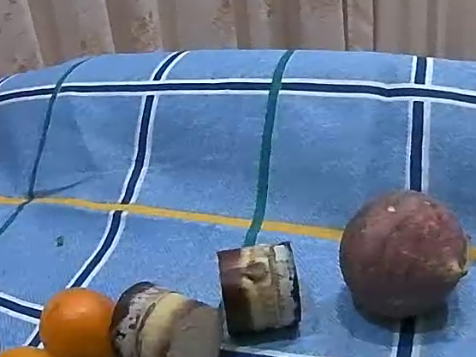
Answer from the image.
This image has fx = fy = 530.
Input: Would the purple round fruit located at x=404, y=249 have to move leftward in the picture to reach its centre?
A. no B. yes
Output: B
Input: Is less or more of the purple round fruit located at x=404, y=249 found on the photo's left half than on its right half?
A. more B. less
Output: B
